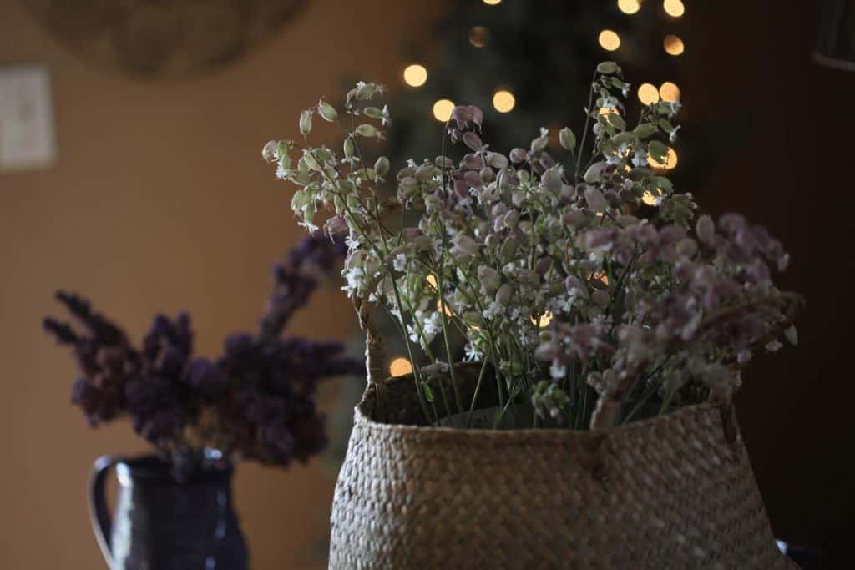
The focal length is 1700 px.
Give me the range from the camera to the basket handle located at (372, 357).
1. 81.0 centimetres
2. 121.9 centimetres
2. 121.9 centimetres

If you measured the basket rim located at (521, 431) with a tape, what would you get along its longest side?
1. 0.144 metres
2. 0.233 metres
2. 0.233 metres

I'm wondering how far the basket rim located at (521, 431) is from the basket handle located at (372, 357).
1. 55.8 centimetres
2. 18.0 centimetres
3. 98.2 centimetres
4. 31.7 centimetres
2. 18.0 centimetres

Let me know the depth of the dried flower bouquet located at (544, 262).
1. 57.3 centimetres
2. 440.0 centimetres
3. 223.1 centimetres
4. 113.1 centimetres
4. 113.1 centimetres

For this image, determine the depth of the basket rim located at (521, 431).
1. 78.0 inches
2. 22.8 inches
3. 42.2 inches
3. 42.2 inches

